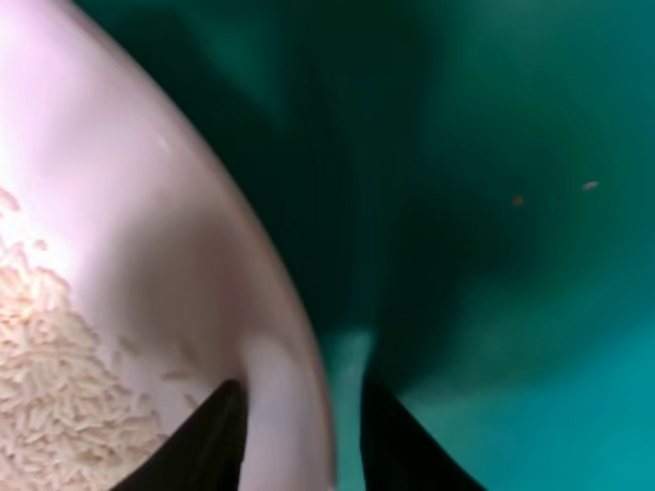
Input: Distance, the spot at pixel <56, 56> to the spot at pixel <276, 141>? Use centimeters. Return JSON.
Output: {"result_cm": 4.1}
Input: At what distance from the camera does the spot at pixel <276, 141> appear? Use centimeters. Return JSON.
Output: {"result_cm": 8.2}
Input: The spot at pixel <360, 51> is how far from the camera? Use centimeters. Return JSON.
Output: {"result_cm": 7.5}
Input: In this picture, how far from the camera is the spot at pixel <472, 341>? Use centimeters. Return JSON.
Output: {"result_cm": 9.3}
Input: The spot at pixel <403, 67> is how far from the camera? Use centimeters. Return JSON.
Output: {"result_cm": 7.5}
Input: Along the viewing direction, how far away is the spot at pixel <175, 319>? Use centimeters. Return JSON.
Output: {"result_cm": 9.0}
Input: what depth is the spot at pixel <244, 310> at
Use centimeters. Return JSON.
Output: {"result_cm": 8.7}
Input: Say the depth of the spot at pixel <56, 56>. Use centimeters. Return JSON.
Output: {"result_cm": 7.4}
